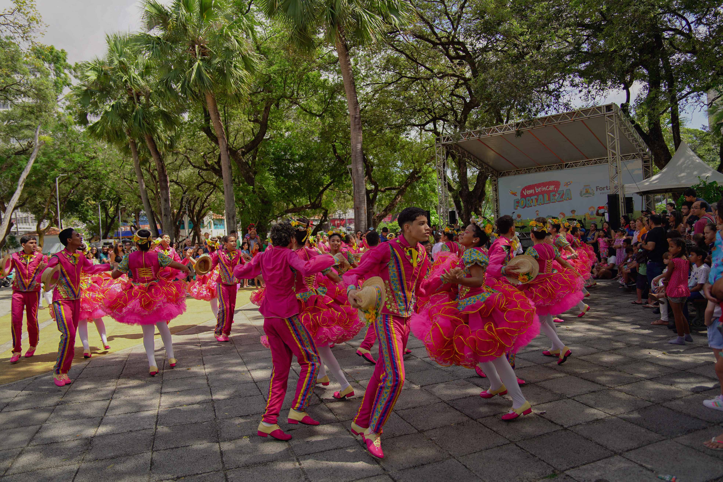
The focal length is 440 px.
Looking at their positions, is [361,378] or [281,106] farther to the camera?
[281,106]

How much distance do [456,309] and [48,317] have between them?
12.7 meters

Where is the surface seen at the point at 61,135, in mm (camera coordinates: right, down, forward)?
(-20080, -7058, 29594)

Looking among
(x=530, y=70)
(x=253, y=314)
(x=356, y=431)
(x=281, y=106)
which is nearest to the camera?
(x=356, y=431)

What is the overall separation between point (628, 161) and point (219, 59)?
16.7 meters

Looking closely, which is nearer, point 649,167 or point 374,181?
point 649,167

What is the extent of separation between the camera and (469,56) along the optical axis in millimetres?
18375

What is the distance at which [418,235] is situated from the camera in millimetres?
3760

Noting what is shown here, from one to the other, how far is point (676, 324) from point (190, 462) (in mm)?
6660

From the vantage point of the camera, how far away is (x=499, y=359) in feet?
13.4

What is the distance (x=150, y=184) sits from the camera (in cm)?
3338

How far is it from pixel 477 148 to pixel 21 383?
18.3 m

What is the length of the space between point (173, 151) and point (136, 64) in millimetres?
6034

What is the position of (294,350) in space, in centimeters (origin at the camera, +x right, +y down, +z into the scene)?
(-63, 103, 415)

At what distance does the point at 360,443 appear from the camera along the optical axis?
3934 mm

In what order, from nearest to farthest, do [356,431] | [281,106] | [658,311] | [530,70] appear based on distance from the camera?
[356,431] → [658,311] → [530,70] → [281,106]

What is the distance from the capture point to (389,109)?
20000mm

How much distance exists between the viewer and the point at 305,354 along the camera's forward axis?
4.17 meters

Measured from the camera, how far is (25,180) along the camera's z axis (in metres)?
26.1

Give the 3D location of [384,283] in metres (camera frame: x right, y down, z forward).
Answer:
(0.19, 0.36, 3.72)

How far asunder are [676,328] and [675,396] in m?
2.82

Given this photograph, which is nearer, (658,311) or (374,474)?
(374,474)

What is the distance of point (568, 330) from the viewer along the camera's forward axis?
7605 millimetres
